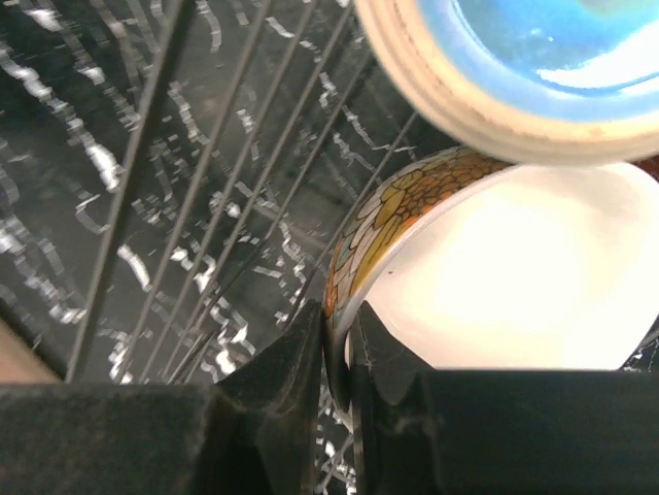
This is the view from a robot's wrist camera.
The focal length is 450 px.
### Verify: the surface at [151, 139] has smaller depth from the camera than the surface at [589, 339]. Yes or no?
No

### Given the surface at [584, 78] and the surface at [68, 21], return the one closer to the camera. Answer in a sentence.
Of the surface at [584, 78] and the surface at [68, 21], nearest the camera position is the surface at [584, 78].

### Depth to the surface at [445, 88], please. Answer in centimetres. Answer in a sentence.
The surface at [445, 88] lies at roughly 7.9 cm from the camera.

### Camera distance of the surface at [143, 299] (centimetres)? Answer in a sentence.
Judging by eye, the surface at [143, 299] is 32.4 cm from the camera.

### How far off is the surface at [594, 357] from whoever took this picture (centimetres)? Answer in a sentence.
The surface at [594, 357] is at a depth of 15.7 cm.

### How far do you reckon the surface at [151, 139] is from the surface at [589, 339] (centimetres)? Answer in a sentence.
The segment joining the surface at [151, 139] and the surface at [589, 339] has a length of 24.0 cm.

